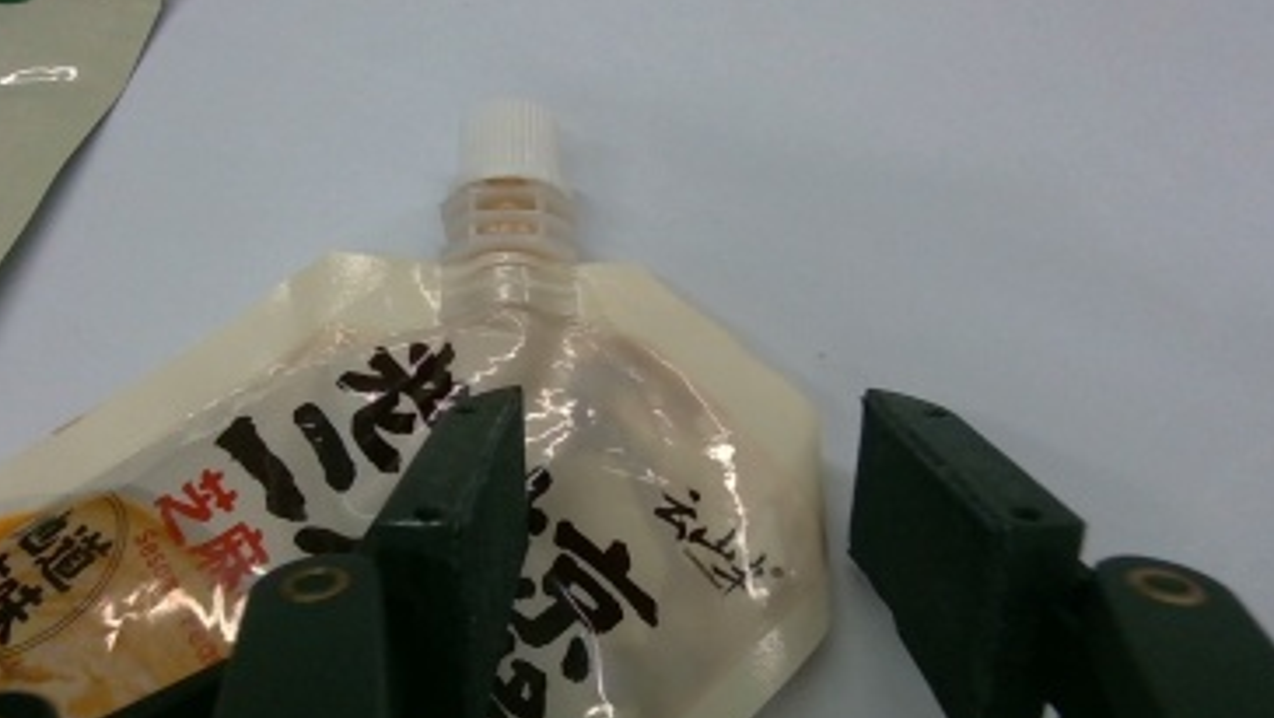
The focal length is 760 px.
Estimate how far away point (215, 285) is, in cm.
13.1
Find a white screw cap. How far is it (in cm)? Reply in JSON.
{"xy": [509, 134], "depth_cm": 14.3}
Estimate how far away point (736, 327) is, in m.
0.13
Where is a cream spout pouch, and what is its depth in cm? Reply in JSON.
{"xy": [75, 572], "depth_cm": 9.7}
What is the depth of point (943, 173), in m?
0.14
